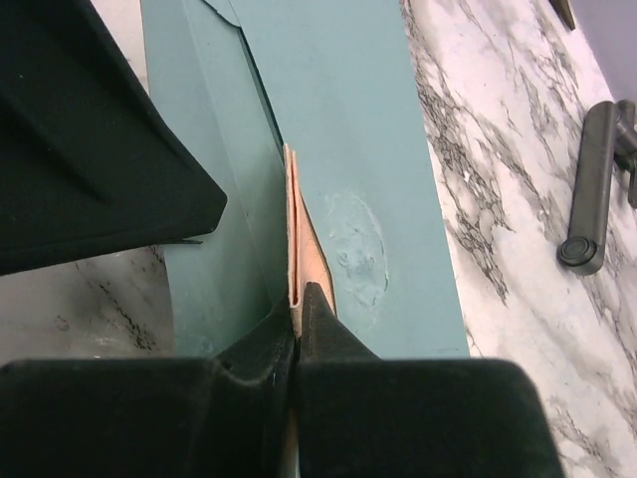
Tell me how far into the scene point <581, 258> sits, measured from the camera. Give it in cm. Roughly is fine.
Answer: It's 29 centimetres away.
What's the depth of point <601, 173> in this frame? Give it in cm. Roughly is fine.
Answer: It's roughly 33 centimetres from the lens.
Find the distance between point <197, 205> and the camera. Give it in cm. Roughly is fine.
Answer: 10 centimetres from the camera.
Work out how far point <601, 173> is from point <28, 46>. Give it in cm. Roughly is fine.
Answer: It comes to 39 centimetres.
